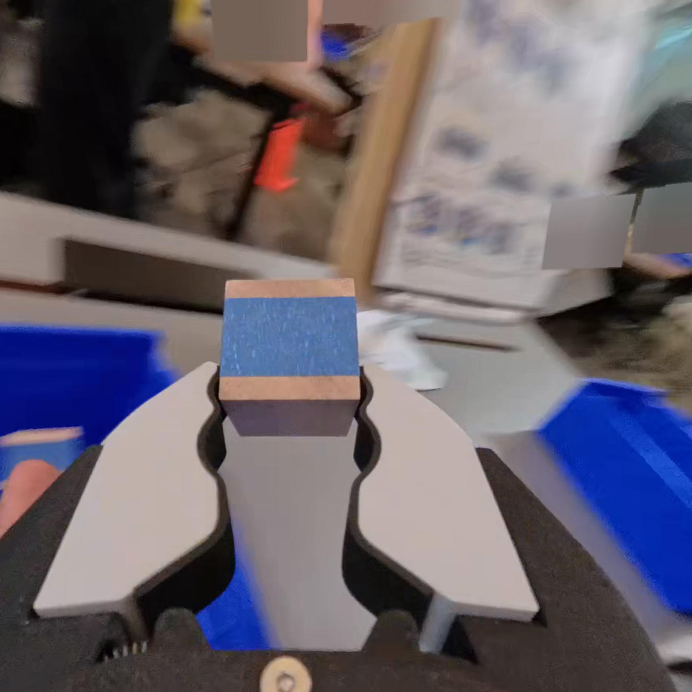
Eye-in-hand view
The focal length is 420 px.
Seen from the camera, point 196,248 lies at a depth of 589 mm.
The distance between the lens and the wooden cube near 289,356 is 118 mm.
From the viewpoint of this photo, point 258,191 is 2915 mm away.
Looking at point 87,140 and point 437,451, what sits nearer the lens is point 437,451.
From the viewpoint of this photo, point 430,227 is 417 mm away.
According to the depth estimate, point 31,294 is 380 mm from the camera.
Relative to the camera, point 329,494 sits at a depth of 380 mm.
